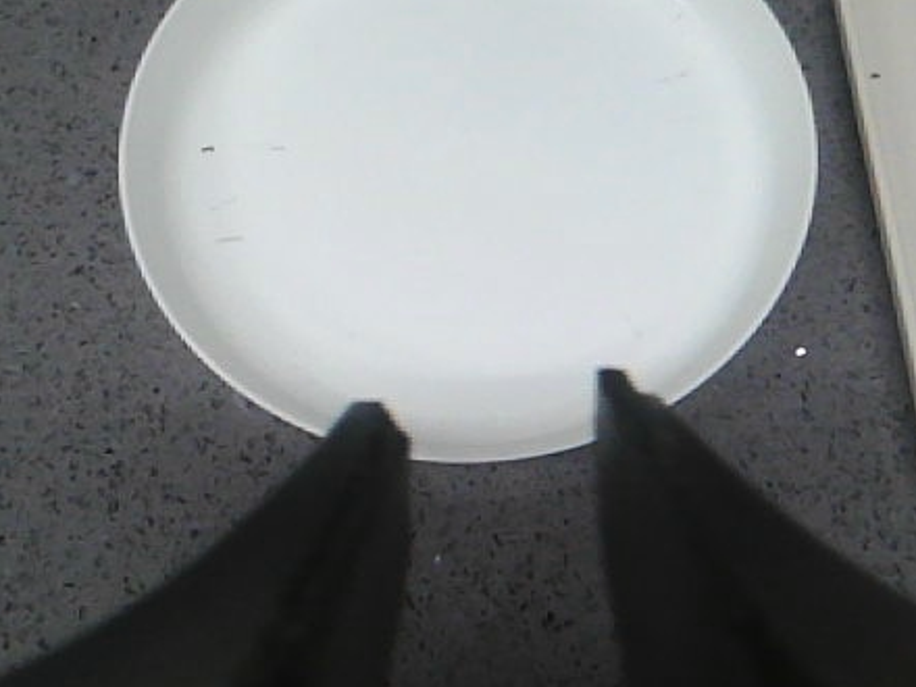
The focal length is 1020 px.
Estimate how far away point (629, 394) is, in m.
0.119
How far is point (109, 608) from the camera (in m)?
0.239
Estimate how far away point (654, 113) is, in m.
0.298
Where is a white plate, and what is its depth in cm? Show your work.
Pixel: (467, 150)
Endpoints: (121, 163), (815, 163)
Size in pixels = 815 - 121 = 694 px
Physical size ≈ 18.4 cm
Depth = focal length · physical size / size in pixels = 1020 · 18.4 / 694 = 27.0 cm
